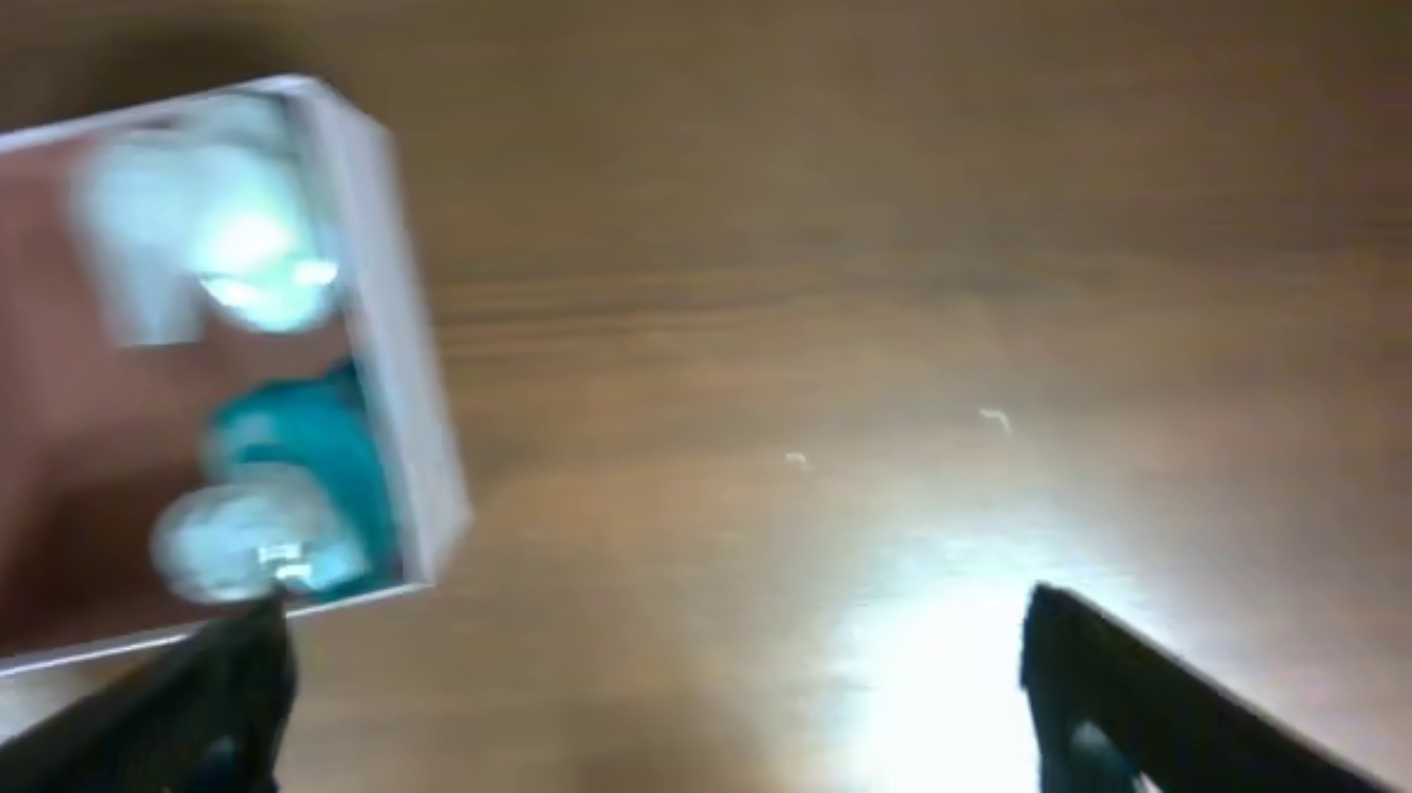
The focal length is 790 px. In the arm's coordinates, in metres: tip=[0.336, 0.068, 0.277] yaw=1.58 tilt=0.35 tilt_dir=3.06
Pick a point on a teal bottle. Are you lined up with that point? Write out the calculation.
Teal bottle: at (297, 466)
Spot straight below the gripper: (613, 381)
Gap right in the image ≈ -0.103 m
Gap up in the image ≈ -0.014 m
Image right, in the arm's axes = (cos(yaw), sin(yaw)) = (cos(1.58), sin(1.58)) = (-0.009, 1.000)
Image up, in the arm's axes = (-sin(yaw), cos(yaw)) = (-1.000, -0.009)
Move = gap right × image right + gap up × image up = -0.103 × (-0.009, 1.000) + (-0.014) × (-1.000, -0.009) = (0.015, -0.103) m
New position = tip + move = (0.336, 0.068) + (0.015, -0.103) = (0.351, -0.035) m
Distance to move = √(0.015² + (-0.103)²) = 0.104 m
Lined up (within 0.02 m)? 0.104 ≥ 0.02, so no
